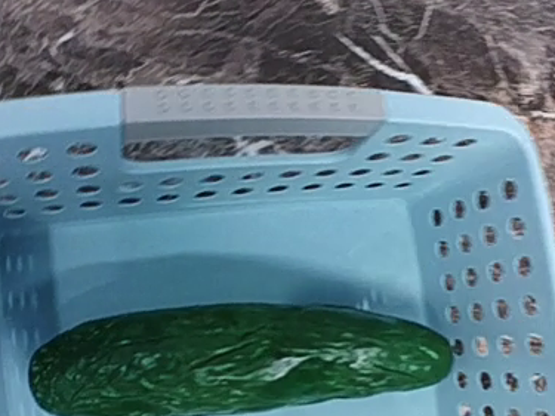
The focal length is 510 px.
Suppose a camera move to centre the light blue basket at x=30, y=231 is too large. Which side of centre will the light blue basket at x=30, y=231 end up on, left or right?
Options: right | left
right
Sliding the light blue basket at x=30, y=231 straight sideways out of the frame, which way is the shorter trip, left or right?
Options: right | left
left
